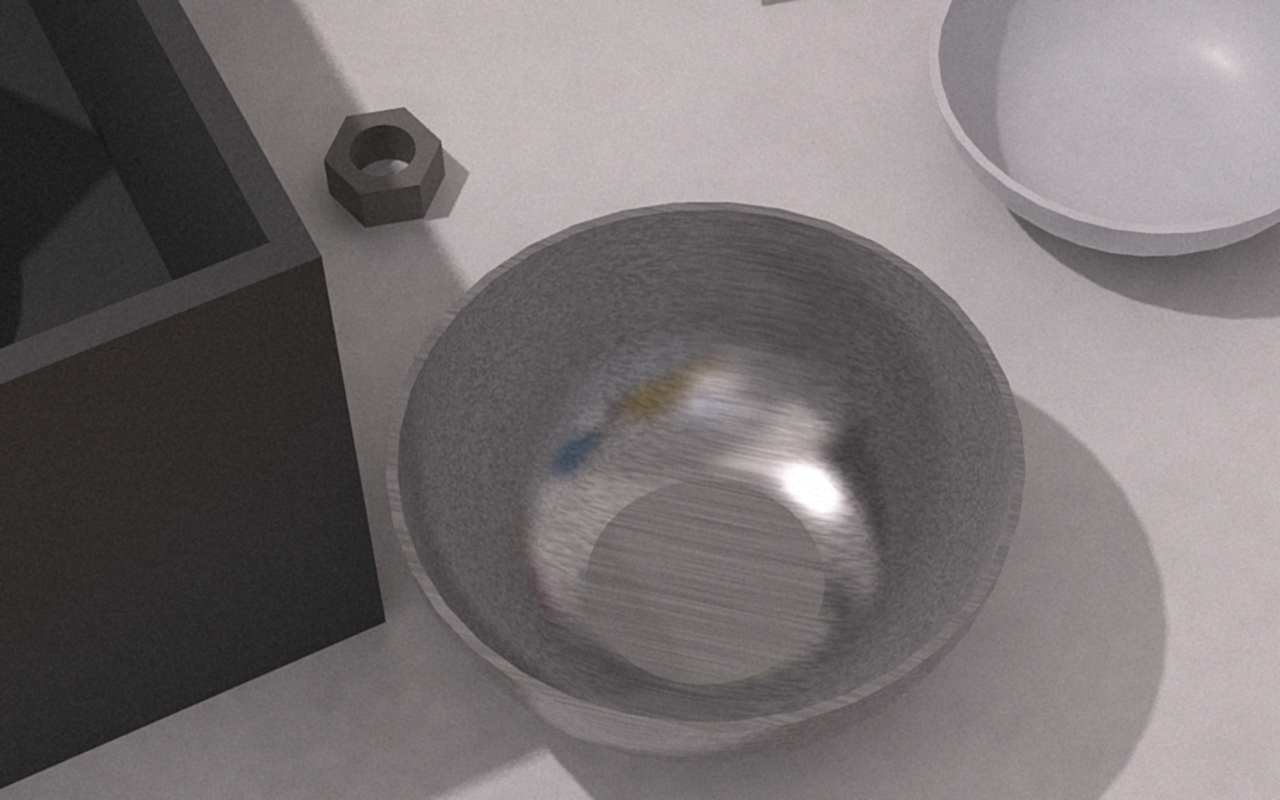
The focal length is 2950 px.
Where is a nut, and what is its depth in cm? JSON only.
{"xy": [376, 145], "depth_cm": 93.0}
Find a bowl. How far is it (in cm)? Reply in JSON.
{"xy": [705, 479], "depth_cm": 86.0}
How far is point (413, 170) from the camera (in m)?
0.912
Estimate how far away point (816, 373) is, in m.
0.855
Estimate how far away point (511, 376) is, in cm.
84.2
